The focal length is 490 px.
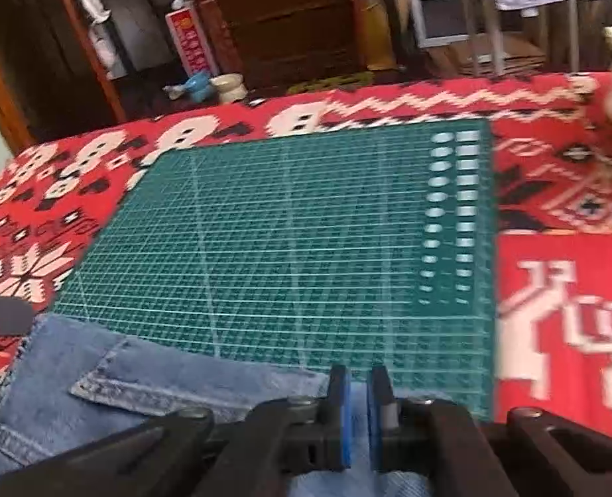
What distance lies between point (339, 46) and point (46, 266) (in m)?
1.543

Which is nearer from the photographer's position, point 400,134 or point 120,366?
point 120,366

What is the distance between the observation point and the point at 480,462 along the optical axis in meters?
0.066

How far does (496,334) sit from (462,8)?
1.761 meters

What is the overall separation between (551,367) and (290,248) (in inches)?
6.60

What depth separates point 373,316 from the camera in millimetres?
243

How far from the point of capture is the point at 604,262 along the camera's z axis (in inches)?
8.73

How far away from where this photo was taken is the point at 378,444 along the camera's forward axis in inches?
3.61

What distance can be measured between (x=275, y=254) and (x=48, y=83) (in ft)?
7.409

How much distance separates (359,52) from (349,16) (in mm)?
149

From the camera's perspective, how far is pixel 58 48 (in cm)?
192.3

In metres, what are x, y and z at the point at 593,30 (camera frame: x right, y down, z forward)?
(0.898, -0.707, 1.260)

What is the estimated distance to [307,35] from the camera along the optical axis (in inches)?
66.55

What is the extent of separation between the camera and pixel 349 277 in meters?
0.268

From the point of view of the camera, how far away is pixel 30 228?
1.438ft

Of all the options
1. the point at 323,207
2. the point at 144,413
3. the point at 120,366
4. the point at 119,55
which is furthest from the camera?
the point at 119,55

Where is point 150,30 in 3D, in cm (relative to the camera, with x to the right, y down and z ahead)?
(-76.8, -104.4, 212.4)

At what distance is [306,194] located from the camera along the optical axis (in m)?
0.339

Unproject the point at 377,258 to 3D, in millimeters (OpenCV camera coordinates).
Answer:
(40, 6, 273)

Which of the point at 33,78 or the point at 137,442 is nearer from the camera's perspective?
the point at 137,442

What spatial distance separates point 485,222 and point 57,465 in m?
0.252

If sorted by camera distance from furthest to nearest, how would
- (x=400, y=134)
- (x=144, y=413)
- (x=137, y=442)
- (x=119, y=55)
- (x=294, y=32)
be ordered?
(x=119, y=55), (x=294, y=32), (x=400, y=134), (x=144, y=413), (x=137, y=442)

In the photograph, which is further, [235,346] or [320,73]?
[320,73]
